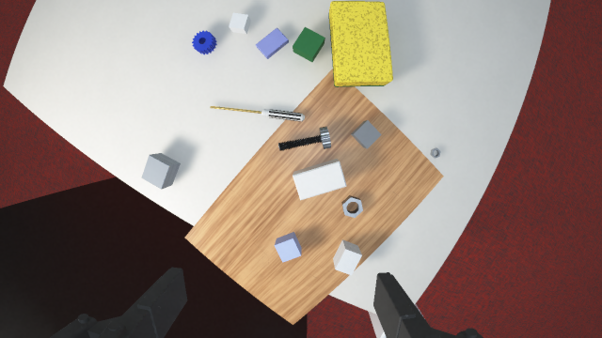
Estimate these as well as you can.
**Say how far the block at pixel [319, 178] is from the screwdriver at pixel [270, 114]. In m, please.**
0.107 m

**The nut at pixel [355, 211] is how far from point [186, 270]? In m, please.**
0.681 m

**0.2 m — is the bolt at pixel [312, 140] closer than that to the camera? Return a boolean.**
false

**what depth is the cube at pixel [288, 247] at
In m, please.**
0.379 m

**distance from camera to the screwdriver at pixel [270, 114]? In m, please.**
0.375 m

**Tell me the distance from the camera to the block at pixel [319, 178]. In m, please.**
0.354 m

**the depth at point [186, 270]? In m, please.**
0.840 m

